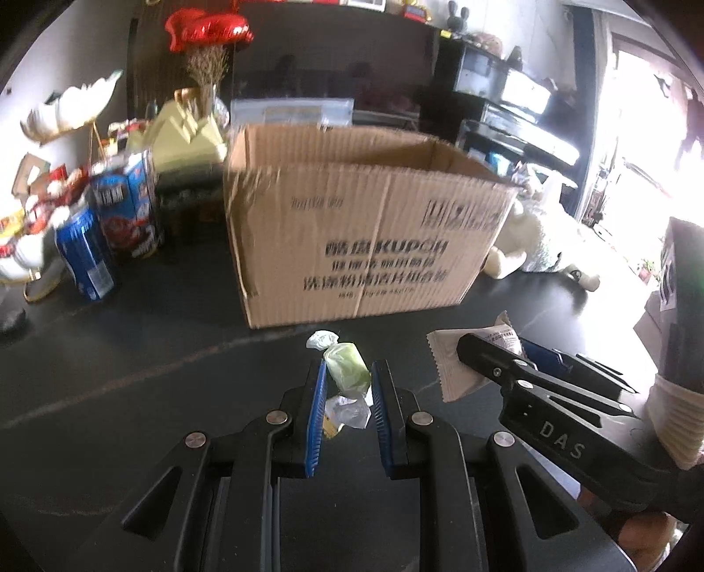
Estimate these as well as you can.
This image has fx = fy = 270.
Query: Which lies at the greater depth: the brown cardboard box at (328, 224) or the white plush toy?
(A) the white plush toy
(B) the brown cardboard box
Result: A
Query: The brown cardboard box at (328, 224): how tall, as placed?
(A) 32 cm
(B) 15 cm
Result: B
